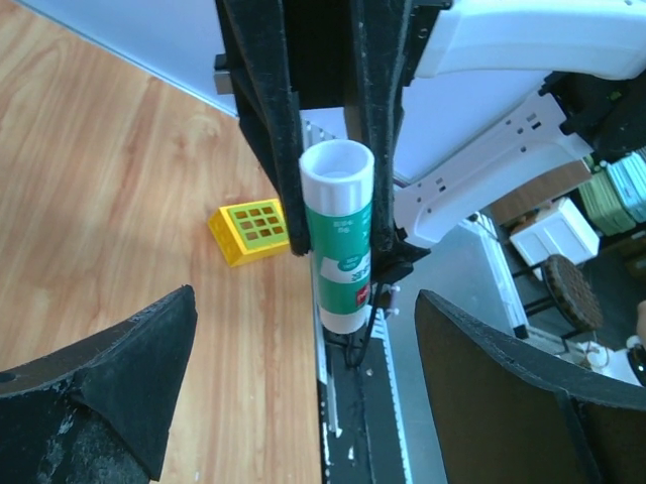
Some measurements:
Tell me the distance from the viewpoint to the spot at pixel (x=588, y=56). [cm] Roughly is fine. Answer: The camera is 31 centimetres from the spot at pixel (x=588, y=56).
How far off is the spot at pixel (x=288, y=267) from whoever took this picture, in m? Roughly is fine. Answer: I'd estimate 0.56 metres.
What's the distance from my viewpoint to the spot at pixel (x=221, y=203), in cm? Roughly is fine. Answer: 55 centimetres, roughly.
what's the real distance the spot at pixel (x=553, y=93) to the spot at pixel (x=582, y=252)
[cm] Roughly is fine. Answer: Looks like 310 centimetres.
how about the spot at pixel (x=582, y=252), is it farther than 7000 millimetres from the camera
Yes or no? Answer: no
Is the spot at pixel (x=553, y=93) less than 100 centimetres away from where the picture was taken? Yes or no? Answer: yes
